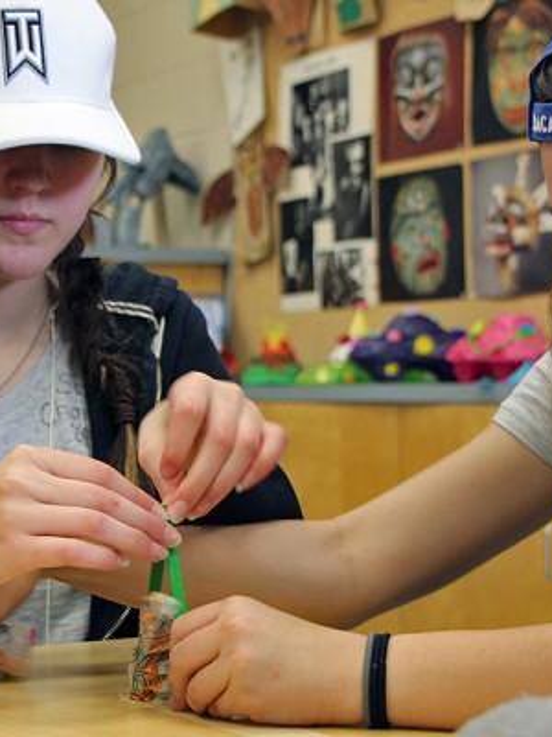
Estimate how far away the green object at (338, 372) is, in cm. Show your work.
Edges: (296, 379), (369, 375)
True size: about 17.0 cm
Size in the image = sqrt((369 - 296)^2 + (379 - 375)^2) = 73 px
Focal length: about 1300 px
Depth = focal length * true size / size in the image = 1300 * 17.0 / 73 = 302.7 cm
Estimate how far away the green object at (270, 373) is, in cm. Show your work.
Edges: (242, 373), (297, 375)
True size: about 14.6 cm
Size in the image = sqrt((297 - 242)^2 + (375 - 373)^2) = 55 px
Depth = focal length * true size / size in the image = 1300 * 14.6 / 55 = 345.1 cm
